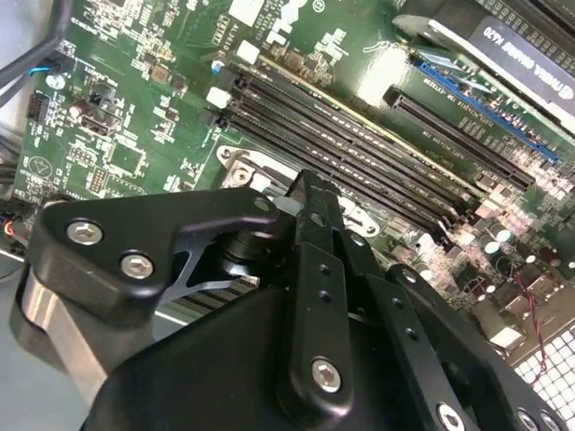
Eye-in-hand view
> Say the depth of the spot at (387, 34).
about 166 mm
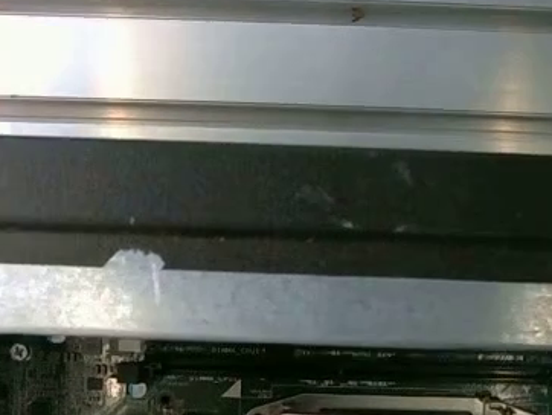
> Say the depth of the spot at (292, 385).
about 204 mm
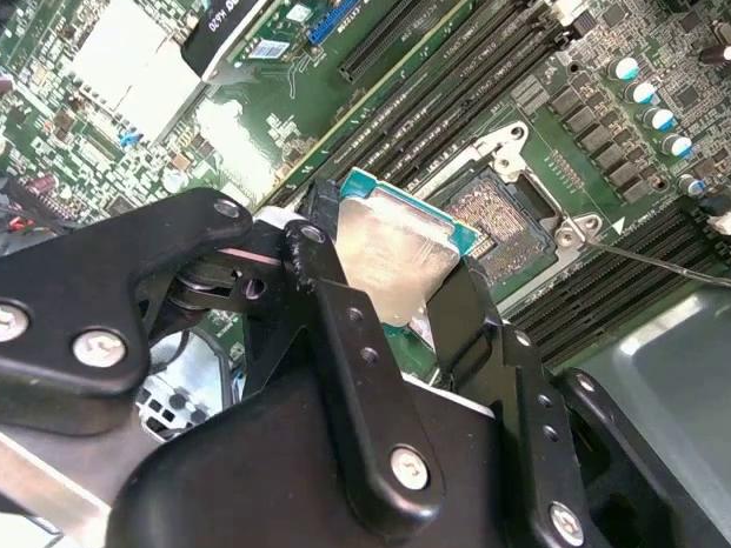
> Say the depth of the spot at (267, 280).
about 106 mm
